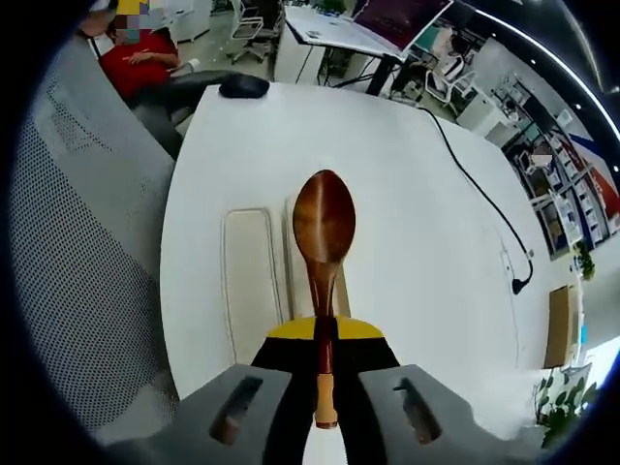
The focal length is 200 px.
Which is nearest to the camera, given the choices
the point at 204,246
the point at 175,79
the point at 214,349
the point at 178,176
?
the point at 214,349

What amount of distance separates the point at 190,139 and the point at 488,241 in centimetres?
57.3

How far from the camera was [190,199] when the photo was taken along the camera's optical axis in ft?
0.691

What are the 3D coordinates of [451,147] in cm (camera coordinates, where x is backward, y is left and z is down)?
(-43.5, -35.0, -21.1)

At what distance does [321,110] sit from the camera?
34.3 centimetres

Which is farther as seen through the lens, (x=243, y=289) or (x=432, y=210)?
(x=432, y=210)

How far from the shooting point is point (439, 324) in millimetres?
216

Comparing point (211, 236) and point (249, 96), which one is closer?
point (211, 236)

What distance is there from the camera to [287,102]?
0.334 metres

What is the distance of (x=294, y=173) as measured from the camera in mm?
261

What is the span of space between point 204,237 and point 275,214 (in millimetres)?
85

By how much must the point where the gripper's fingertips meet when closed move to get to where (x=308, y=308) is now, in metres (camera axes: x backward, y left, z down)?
(-0.062, 0.023, 0.024)

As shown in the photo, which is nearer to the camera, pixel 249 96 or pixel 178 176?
pixel 178 176

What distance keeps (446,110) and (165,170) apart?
3904 millimetres

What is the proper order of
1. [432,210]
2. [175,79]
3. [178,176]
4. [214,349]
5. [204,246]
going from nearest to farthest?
[214,349], [204,246], [178,176], [432,210], [175,79]

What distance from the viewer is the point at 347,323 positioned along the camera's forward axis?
9.6 cm

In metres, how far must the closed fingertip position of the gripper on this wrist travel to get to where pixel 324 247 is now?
0.043

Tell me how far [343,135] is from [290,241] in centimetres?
21.4

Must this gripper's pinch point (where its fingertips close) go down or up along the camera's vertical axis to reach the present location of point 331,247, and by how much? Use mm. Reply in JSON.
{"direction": "up", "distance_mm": 42}

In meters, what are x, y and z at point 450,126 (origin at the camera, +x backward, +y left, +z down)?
(-0.513, -0.429, -0.331)

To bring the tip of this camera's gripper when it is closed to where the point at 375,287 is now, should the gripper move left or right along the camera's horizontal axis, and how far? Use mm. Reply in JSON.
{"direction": "right", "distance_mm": 51}

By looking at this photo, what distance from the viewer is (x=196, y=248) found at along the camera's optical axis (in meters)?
0.190

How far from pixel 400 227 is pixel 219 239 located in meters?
0.228

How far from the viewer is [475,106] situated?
2.212 m

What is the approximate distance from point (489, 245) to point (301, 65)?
81.42 inches

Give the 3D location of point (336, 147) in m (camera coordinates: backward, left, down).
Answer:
(-0.304, -0.025, -0.124)

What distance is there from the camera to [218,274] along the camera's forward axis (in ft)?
0.608
